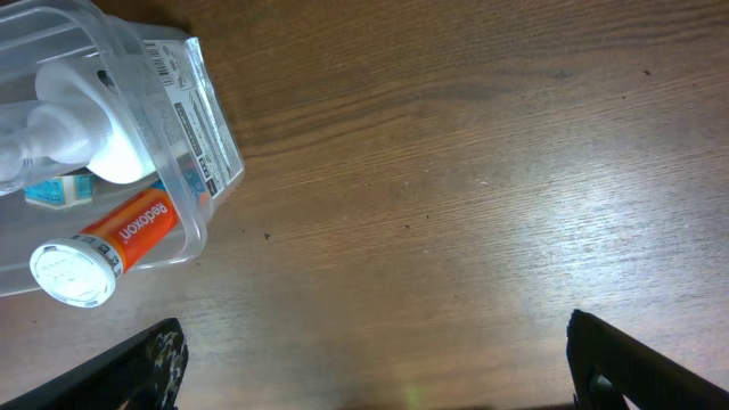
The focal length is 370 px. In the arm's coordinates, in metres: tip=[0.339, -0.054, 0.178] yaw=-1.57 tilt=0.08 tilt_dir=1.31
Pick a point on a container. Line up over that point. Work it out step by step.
Container: pixel (54, 32)
Where the gripper would land: (383, 149)
Offset right in the image ≈ -0.149 m
Offset up in the image ≈ 0.075 m
Image right, in the arm's axes = (cos(yaw), sin(yaw)) = (cos(-1.57), sin(-1.57)) = (0.001, -1.000)
Image up, in the arm's axes = (-sin(yaw), cos(yaw)) = (1.000, 0.001)
Move = offset right × image right + offset up × image up = -0.149 × (0.001, -1.000) + 0.075 × (1.000, 0.001) = (0.075, 0.149) m
Goal = tip + move = (0.339, -0.054) + (0.075, 0.149) = (0.414, 0.095) m
Length of the move = √(0.075² + 0.149²) = 0.167 m
Lined up to begin with (within 0.02 m)? 0.167 ≥ 0.02, so no
